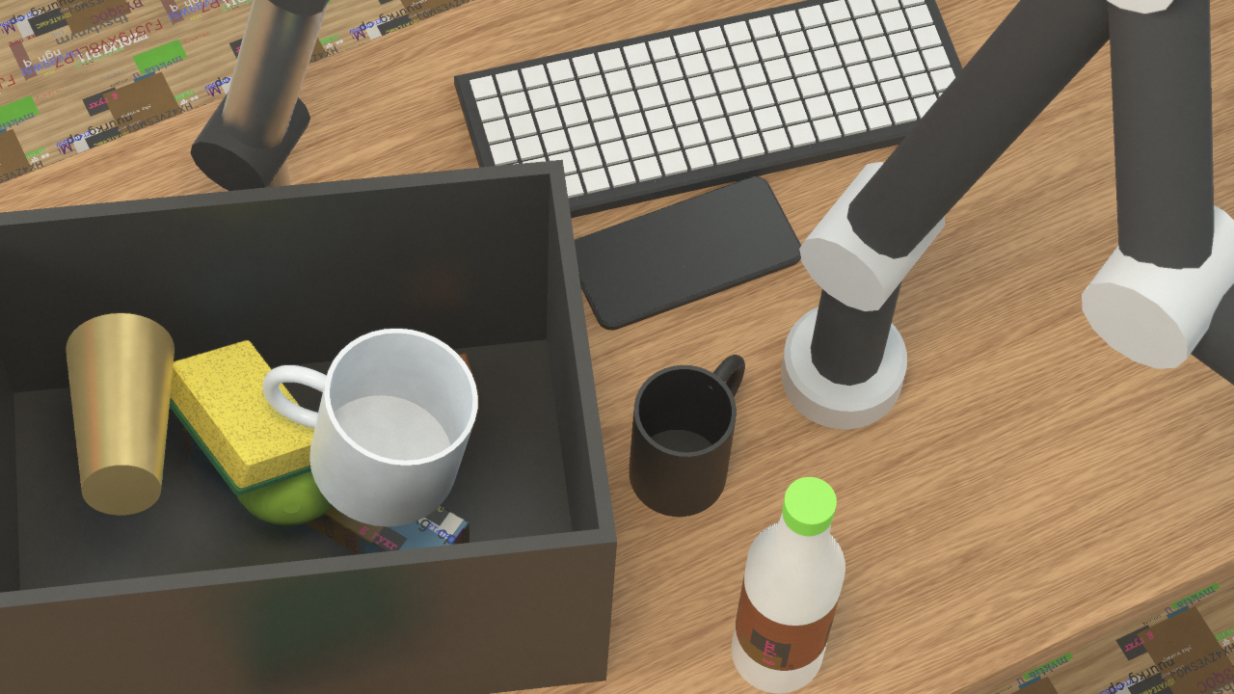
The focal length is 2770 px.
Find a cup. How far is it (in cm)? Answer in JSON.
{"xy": [120, 409], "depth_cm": 162.8}
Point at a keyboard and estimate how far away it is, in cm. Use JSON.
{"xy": [714, 98], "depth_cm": 197.8}
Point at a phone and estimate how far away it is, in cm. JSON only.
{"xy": [684, 253], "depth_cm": 192.7}
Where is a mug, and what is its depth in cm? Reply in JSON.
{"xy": [684, 425], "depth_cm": 186.1}
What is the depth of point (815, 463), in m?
1.863
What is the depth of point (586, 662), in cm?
175.2
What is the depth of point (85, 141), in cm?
279.6
